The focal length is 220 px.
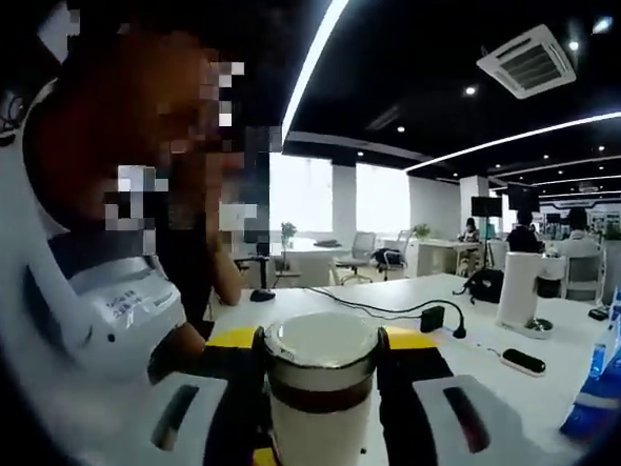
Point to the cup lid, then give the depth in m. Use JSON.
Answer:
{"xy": [320, 341], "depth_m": 0.090}

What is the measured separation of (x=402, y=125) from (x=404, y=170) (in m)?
2.15

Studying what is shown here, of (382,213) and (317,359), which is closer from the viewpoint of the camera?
(317,359)

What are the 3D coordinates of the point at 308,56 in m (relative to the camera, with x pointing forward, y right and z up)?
(1.744, -0.036, 1.811)

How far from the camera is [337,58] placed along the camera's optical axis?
209.5cm

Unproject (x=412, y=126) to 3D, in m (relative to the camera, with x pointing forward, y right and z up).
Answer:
(3.577, 1.929, 2.037)

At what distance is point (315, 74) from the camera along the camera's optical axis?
2.47 metres

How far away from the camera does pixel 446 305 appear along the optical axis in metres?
0.67

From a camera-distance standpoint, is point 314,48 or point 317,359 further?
point 314,48

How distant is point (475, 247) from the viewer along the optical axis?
311.8cm

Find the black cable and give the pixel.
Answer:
[389, 310]

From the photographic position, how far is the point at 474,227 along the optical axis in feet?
11.69

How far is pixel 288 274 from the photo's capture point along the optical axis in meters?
3.22

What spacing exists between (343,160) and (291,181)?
4.778ft

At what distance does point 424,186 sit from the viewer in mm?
5448

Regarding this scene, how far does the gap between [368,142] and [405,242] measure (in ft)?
8.41

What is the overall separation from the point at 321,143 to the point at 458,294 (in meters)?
5.02

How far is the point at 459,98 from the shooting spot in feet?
7.58

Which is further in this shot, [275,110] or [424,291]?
[275,110]
